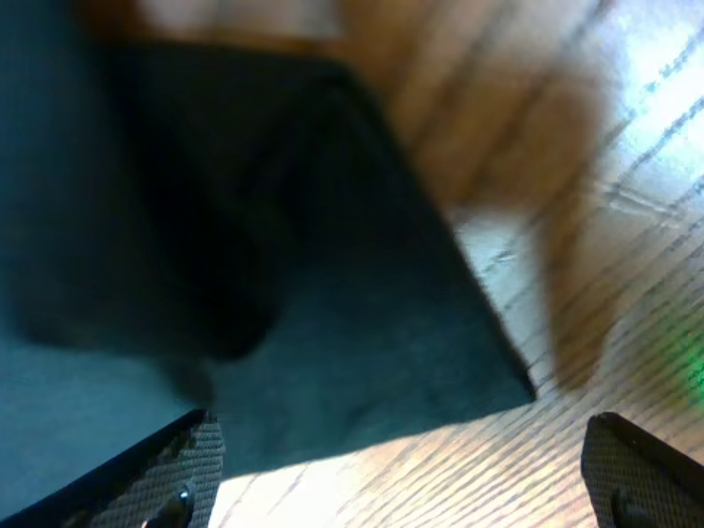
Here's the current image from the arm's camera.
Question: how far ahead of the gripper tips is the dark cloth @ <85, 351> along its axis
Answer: Approximately 0.5 cm.

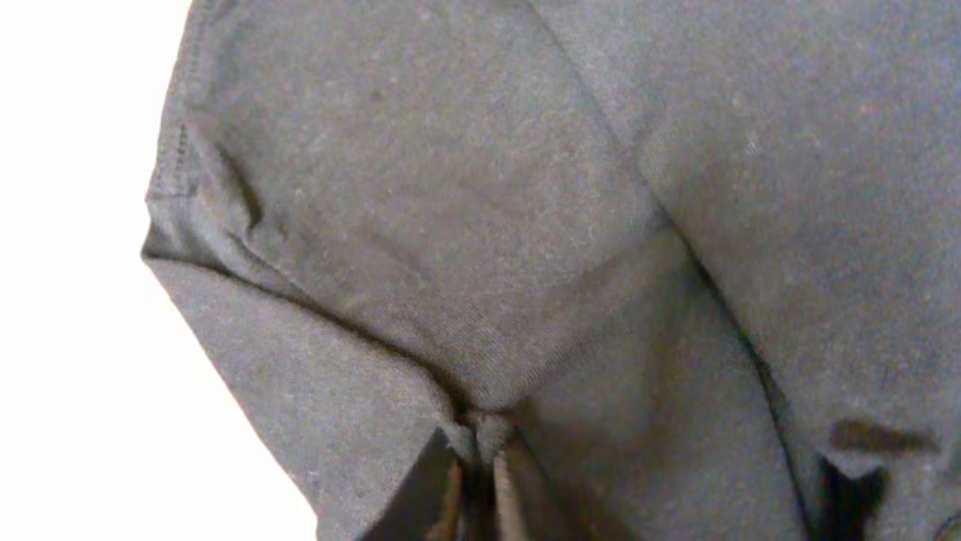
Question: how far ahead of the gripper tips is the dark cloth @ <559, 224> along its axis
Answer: Approximately 4.8 cm.

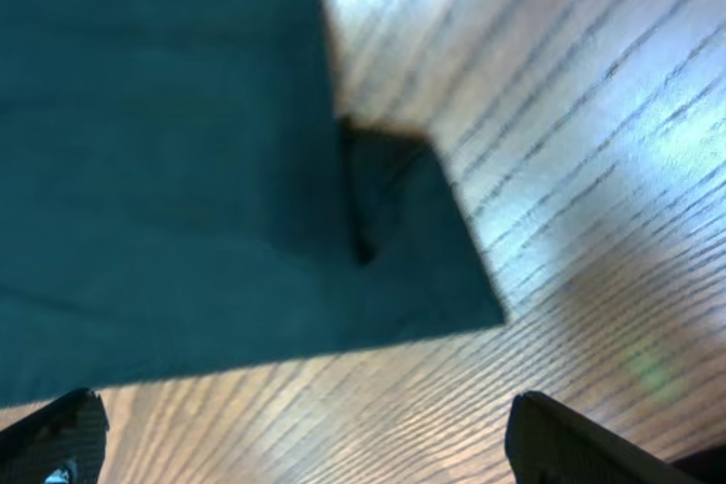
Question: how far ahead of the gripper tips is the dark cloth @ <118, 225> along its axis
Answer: Approximately 10.6 cm.

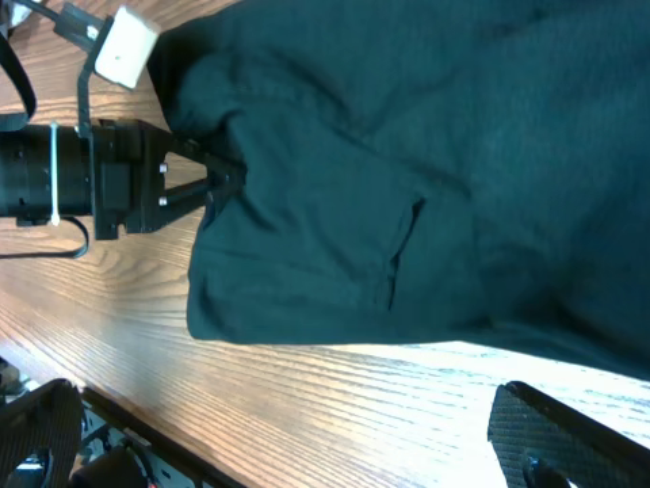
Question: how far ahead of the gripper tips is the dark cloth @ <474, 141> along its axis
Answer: Approximately 15.4 cm.

